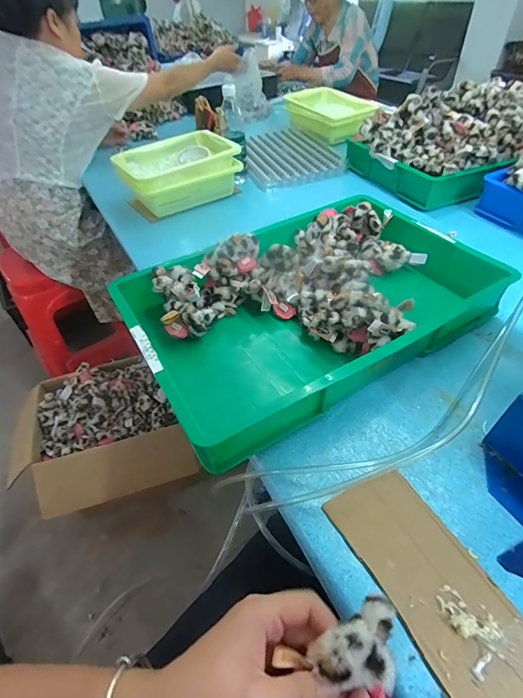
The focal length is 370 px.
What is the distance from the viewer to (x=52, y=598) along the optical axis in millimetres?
1028

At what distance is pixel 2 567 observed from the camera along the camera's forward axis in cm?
109.6

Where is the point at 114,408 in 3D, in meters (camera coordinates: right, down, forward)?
(-0.416, 0.167, 1.047)

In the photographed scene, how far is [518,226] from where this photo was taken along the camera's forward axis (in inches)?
32.65

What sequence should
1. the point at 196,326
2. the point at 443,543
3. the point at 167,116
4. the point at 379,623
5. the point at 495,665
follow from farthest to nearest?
the point at 167,116 → the point at 196,326 → the point at 443,543 → the point at 495,665 → the point at 379,623

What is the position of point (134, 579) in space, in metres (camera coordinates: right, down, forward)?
(-0.362, 0.656, 1.051)

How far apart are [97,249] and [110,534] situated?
2.960ft

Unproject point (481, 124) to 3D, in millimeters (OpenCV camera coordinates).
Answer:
(526, -536, 881)

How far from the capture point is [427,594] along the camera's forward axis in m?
0.357

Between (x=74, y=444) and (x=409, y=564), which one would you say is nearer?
(x=409, y=564)

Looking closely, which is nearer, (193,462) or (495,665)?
(495,665)

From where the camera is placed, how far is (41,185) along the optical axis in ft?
3.652

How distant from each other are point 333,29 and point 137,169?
62.31 inches

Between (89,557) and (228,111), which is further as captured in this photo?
(89,557)

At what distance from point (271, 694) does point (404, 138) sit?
1080 millimetres

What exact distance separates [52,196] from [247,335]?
92.8cm

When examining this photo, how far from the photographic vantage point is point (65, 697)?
273 millimetres

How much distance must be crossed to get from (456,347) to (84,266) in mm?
1149

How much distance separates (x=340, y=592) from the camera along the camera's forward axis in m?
0.371

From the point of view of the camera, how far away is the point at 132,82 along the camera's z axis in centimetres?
118.1

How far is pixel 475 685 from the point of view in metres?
0.312

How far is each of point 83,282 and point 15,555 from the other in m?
0.872

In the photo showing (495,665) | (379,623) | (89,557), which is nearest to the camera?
(379,623)
